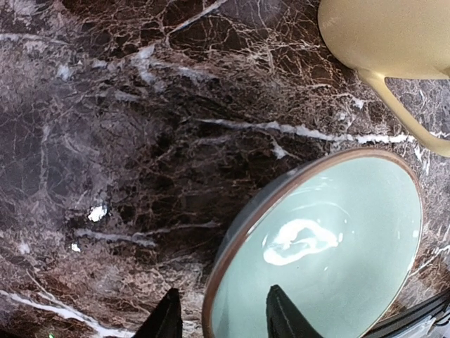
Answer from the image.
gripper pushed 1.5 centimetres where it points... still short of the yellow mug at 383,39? Yep.
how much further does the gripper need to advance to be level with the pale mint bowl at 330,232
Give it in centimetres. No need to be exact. 4 centimetres.
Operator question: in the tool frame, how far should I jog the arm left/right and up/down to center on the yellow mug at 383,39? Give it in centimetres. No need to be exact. 7 centimetres right, then 11 centimetres up.
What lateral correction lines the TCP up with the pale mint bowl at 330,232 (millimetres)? 62 millimetres right.
